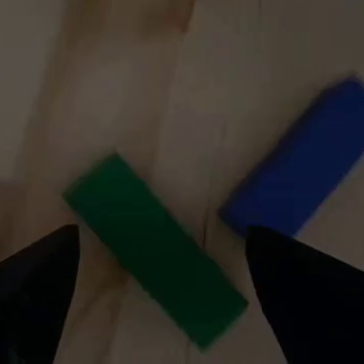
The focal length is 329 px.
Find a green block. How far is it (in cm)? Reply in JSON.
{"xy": [153, 254], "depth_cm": 11.6}
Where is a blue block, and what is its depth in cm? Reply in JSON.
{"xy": [305, 163], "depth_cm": 12.2}
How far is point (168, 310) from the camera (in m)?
0.116
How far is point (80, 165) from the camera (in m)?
0.128
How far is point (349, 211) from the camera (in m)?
0.138
